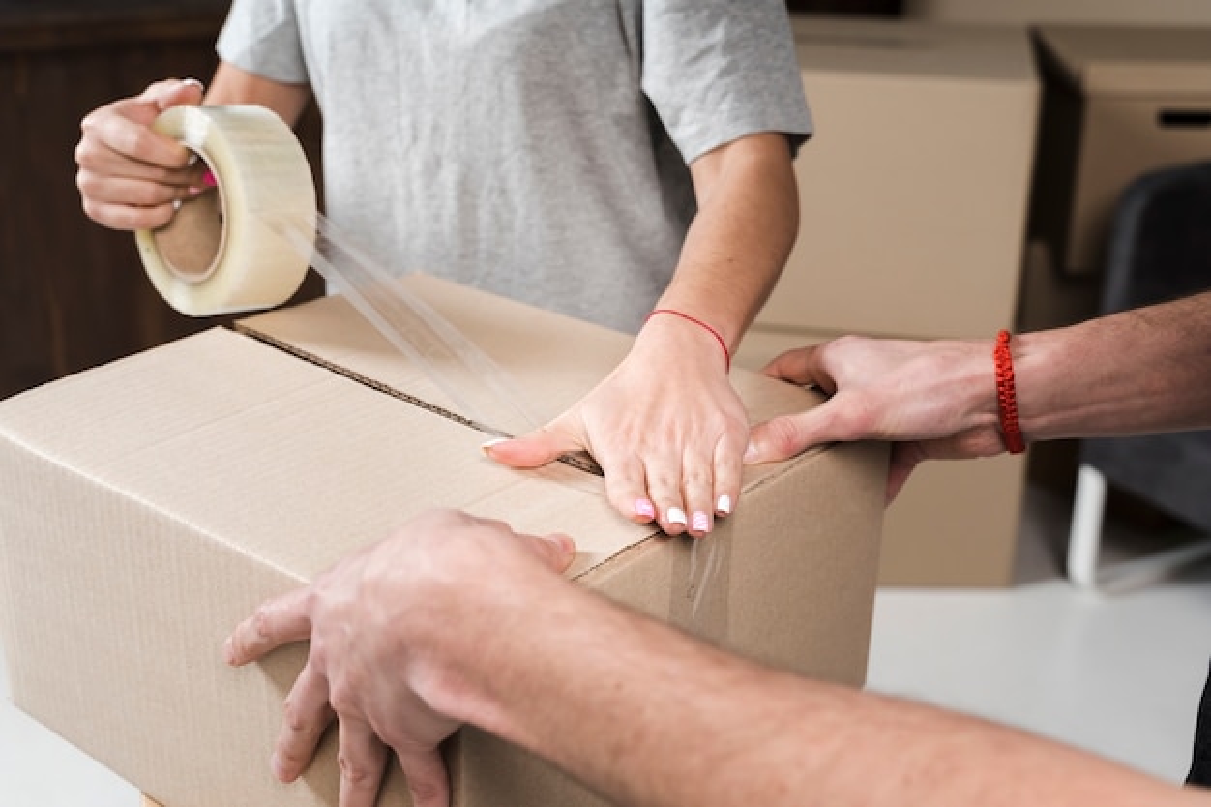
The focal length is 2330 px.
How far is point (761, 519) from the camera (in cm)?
115.6
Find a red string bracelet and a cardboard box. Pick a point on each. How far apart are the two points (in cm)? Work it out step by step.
Red string bracelet: pixel (1006, 395), depth ~ 126.8 cm
Cardboard box: pixel (910, 179), depth ~ 217.6 cm
Offset in the image plane ~ 21.5 cm
Depth offset = 217.6 - 126.8 = 90.8 cm
Total distance = sqrt(offset in the image plane**2 + depth offset**2) = sqrt(21.5**2 + 90.8**2) = 93.3 cm
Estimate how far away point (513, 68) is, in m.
1.409
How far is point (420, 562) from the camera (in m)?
1.022
